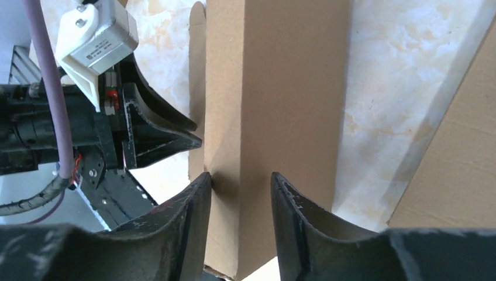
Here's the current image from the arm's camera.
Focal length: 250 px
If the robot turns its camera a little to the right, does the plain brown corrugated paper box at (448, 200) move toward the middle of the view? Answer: yes
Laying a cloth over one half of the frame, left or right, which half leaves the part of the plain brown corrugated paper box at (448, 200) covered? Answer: right
